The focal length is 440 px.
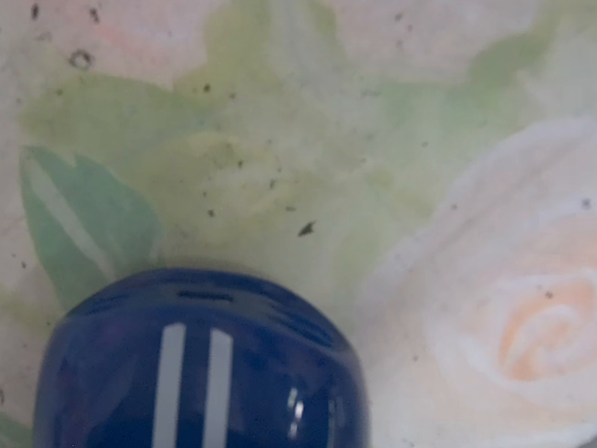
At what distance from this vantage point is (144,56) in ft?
0.239

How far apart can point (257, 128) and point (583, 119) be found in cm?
5.4

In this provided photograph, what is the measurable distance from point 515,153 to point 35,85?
8.4cm

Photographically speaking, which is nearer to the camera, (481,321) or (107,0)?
(107,0)

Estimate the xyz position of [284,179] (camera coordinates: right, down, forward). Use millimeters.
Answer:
(-3, -7, 81)

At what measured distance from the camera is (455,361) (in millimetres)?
94

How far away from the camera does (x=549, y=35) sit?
8.4 cm

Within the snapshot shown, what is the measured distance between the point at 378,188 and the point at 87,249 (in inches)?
2.16

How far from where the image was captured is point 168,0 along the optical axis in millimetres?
72

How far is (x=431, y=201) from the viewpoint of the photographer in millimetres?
86

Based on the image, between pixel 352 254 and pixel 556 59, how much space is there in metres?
0.043

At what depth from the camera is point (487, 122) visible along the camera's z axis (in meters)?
0.085

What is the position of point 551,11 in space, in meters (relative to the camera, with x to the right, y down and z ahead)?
(0.038, -0.031, 0.083)

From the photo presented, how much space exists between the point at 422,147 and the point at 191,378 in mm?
54

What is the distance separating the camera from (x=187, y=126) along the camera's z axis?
76mm

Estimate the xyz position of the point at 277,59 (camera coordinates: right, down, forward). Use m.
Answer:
(-0.004, -0.026, 0.077)

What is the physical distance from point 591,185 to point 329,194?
1.75 inches

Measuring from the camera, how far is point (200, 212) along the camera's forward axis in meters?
0.079

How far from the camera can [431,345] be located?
0.302 feet
